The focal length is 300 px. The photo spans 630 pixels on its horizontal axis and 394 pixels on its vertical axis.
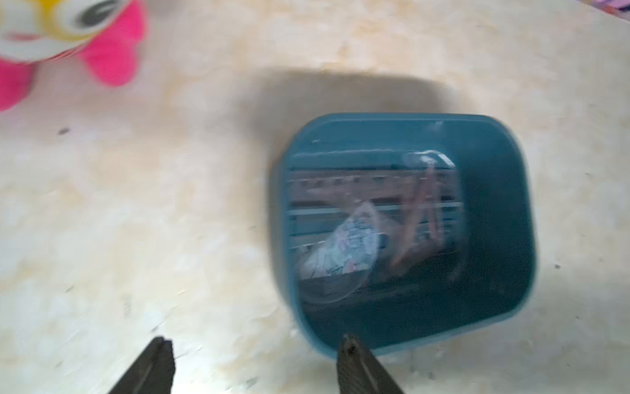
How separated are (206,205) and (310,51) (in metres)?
0.17

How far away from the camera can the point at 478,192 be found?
34.9cm

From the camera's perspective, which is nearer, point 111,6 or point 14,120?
point 111,6

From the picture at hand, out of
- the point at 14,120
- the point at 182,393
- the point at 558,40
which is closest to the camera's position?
the point at 14,120

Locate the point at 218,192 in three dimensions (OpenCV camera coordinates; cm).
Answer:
(-8.3, -0.4, 24.5)

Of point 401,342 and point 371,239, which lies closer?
point 401,342

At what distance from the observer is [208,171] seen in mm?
241

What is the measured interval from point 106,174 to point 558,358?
1.782 feet

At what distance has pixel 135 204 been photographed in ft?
0.70

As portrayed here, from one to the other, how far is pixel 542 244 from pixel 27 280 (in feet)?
1.78

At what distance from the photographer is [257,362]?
257 mm

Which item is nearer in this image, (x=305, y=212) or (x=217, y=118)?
(x=217, y=118)

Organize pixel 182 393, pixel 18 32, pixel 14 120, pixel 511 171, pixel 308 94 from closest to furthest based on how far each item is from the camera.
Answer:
pixel 18 32, pixel 14 120, pixel 182 393, pixel 308 94, pixel 511 171

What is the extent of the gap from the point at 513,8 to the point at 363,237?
14.63 inches

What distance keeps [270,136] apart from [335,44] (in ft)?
0.39

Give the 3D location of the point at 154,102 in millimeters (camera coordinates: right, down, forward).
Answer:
(-132, -72, 222)

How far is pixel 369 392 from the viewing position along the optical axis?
0.265ft

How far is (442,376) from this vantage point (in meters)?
0.35

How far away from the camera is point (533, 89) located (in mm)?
447

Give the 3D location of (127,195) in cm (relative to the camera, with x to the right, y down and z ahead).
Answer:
(-14.6, -0.1, 21.1)

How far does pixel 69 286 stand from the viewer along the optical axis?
19.2 centimetres

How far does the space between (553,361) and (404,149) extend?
0.32m

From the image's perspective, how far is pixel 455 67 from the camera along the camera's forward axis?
383 millimetres
